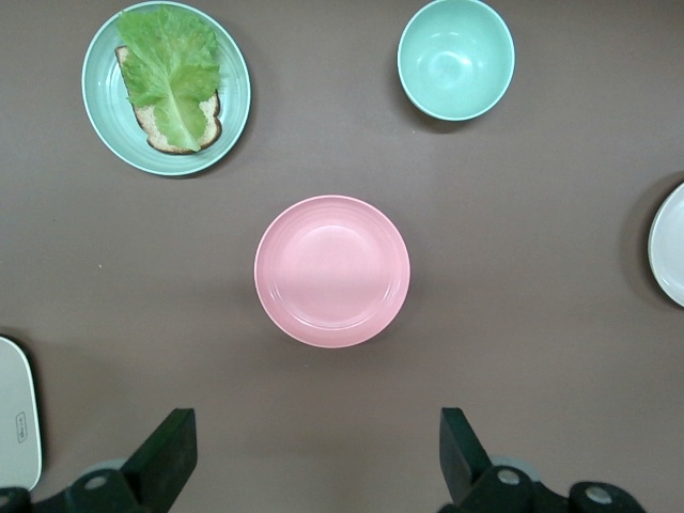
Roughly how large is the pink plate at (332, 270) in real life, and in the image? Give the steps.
Physical span ≈ 20.0 cm
Edges: (278, 326), (387, 217)
Span in the image = √((387 - 278)² + (326 - 217)²) = 154 px
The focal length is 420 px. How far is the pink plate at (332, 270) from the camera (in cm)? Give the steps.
Depth = focal length · physical span / span in the image = 420 · 20.0 / 154 = 54.5 cm
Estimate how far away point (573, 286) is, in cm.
56.3
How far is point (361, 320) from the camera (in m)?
0.55
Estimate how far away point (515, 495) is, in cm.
9.7
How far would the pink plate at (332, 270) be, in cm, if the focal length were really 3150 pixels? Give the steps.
Depth = focal length · physical span / span in the image = 3150 · 20.0 / 154 = 409.1 cm
